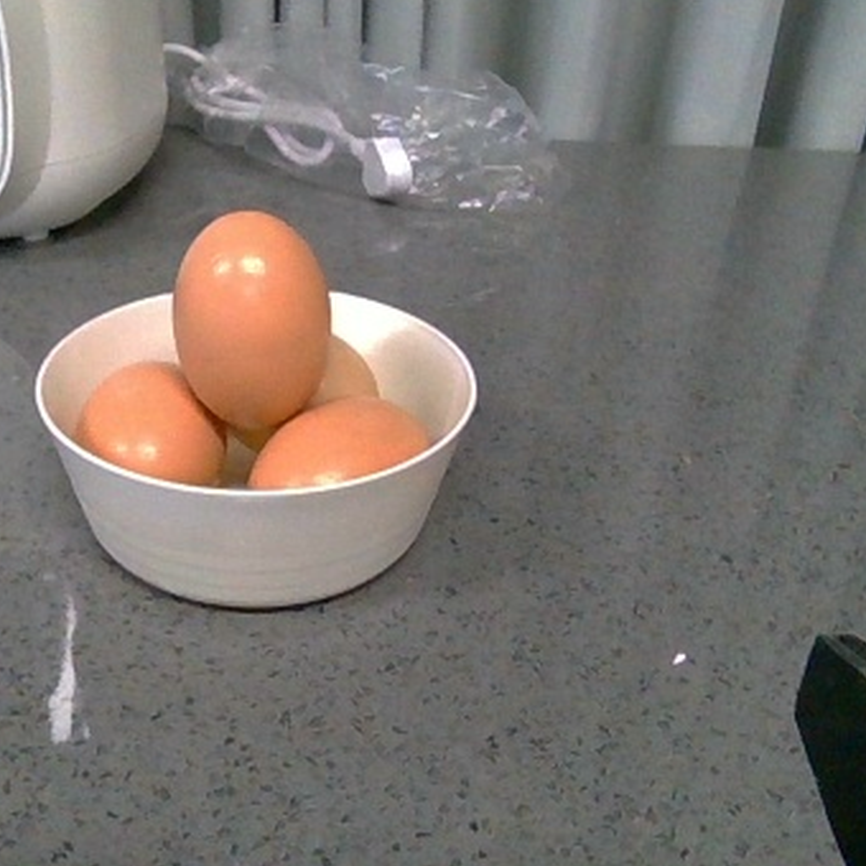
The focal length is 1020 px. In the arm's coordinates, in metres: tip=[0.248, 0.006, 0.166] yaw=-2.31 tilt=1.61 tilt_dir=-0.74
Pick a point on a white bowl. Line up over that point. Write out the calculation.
White bowl: pixel (255, 531)
Where the gripper would land: below the picture
Error right in the picture ≈ -0.017 m
Error up in the picture ≈ 0.123 m
Picture right, in the arm's axes = (cos(yaw), sin(yaw)) = (cos(-2.31), sin(-2.31)) = (-0.674, -0.739)
Picture up, in the arm's axes = (-sin(yaw), cos(yaw)) = (0.739, -0.674)
Move = error right · picture right + error up · picture up = -0.017 · (-0.674, -0.739) + 0.123 · (0.739, -0.674) = (0.102, -0.070) m
Goal = tip + move = (0.248, 0.006) + (0.102, -0.070) = (0.350, -0.064) m
Length of the move = √(0.102² + (-0.070)²) = 0.124 m
Lined up already (within 0.02 m)? 0.124 ≥ 0.02, so no
